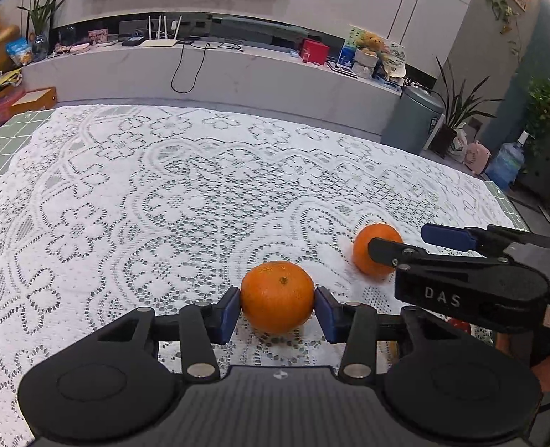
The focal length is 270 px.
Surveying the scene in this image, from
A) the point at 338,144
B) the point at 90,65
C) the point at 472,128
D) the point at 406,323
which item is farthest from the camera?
the point at 472,128

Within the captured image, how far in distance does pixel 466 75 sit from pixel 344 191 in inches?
78.76

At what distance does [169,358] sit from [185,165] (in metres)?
0.204

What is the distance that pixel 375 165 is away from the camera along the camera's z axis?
377 millimetres

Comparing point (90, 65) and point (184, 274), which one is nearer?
point (184, 274)

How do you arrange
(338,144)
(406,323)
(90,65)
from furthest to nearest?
1. (90,65)
2. (338,144)
3. (406,323)

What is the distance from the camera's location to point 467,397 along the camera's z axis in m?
0.039

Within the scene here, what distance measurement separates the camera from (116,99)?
1.205 meters

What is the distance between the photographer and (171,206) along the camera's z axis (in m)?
0.233

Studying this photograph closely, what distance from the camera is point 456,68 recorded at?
1.332m

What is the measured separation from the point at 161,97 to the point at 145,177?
4.243 ft

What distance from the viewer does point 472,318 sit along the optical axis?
9.2 cm

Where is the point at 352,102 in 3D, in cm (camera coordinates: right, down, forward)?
(43.8, -69.6, 136.7)

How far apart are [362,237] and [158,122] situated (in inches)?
12.11

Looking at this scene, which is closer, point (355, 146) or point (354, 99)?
point (355, 146)

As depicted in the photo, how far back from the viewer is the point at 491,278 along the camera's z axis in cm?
9.6

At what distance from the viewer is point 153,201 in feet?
0.766

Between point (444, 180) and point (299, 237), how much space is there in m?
0.353

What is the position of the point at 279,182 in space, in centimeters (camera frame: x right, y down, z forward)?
(0.5, -4.5, 29.3)

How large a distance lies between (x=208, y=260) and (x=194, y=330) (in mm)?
126

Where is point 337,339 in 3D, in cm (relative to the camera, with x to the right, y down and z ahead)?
(2.6, 4.8, 10.1)

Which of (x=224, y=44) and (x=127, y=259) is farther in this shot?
(x=224, y=44)

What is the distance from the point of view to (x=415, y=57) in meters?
1.346
